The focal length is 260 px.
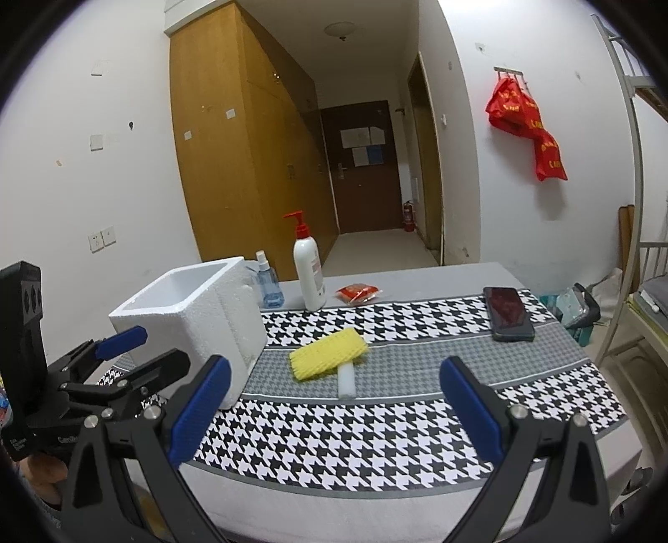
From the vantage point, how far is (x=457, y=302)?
0.455 meters

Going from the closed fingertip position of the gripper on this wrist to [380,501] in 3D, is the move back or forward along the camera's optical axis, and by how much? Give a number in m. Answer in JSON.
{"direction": "forward", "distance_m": 0.041}

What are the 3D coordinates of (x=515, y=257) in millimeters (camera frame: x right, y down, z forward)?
(1080, -161, 1243)

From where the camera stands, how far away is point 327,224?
326.9 centimetres

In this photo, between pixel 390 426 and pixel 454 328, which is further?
pixel 454 328

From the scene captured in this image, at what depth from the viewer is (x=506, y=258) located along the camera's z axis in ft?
4.131

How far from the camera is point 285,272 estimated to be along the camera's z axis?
5.977 feet

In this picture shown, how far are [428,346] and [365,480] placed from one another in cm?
22.4

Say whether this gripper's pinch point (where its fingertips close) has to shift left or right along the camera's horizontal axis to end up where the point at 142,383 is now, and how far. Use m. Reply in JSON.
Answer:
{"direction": "left", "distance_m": 0.107}

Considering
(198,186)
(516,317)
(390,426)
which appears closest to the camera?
(390,426)

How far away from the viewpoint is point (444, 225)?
2.021m

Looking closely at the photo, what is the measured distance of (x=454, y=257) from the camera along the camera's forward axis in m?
1.832

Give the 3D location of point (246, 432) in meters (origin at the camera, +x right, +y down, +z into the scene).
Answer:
(-0.109, 0.185, 0.266)

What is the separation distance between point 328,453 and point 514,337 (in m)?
0.315

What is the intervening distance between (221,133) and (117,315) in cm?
148.9

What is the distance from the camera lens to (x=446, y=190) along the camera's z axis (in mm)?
1791

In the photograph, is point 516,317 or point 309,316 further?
point 309,316

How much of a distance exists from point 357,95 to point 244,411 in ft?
13.505

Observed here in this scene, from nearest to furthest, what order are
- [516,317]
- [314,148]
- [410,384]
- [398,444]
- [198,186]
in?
[398,444] → [410,384] → [516,317] → [198,186] → [314,148]

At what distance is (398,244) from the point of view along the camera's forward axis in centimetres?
320.4

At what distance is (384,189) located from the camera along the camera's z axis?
12.036ft

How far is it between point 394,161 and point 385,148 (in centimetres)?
23.0

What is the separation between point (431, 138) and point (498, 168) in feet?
5.087

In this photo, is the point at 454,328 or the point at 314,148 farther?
the point at 314,148

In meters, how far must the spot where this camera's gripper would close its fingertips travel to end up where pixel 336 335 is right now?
0.273

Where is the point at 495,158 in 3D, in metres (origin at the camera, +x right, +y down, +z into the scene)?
(0.851, -0.666, 1.039)

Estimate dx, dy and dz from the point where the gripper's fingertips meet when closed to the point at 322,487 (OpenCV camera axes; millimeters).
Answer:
(-14, 165, 65)
